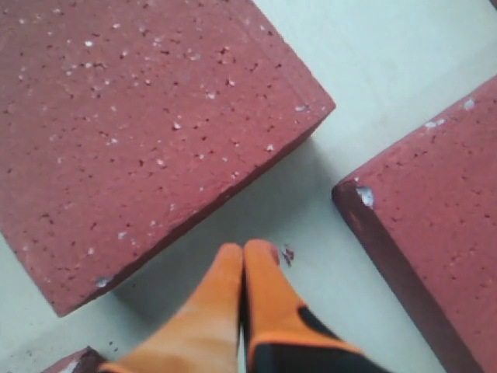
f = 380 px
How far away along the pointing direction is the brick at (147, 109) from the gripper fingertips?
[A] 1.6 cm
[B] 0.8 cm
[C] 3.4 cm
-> C
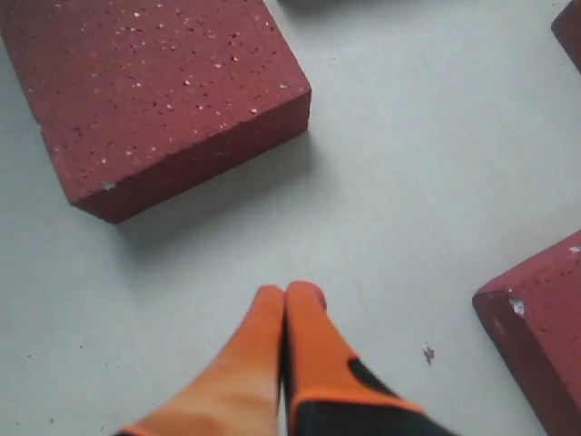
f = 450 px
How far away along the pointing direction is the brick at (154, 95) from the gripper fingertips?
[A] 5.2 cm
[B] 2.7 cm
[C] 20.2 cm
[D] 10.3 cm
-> D
